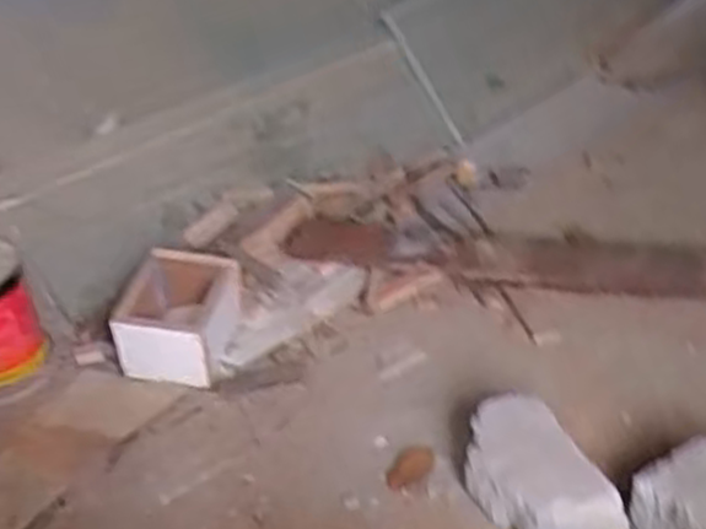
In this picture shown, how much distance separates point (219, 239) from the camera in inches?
62.46

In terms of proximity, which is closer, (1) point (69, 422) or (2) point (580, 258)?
(1) point (69, 422)

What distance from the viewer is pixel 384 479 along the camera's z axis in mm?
1132

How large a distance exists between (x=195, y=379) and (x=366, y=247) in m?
0.428

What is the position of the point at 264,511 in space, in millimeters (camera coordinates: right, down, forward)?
(-103, 287, 1098)

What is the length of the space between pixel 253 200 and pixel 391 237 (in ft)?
0.766

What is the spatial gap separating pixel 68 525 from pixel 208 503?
0.532ft

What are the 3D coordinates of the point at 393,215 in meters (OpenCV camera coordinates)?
(0.075, -0.086, 1.744)

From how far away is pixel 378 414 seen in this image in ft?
3.986

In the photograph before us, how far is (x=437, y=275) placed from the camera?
1.451 m

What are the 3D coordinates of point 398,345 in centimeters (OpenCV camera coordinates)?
(6.5, 11.5, 135.0)

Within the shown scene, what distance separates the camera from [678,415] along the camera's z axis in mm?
1201

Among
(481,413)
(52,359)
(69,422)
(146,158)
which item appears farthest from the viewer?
(146,158)

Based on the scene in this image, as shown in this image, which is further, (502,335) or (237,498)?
(502,335)

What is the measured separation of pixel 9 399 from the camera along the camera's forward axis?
132.5cm

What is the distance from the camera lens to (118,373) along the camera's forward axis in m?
1.358

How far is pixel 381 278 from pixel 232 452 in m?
0.404

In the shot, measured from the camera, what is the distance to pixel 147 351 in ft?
4.218

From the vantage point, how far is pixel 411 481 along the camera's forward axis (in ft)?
3.677

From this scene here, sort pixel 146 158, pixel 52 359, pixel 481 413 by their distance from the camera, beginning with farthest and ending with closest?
1. pixel 146 158
2. pixel 52 359
3. pixel 481 413

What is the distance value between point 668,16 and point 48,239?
1634mm

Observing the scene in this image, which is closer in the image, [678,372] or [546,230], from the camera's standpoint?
[678,372]

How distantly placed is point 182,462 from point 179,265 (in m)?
0.319
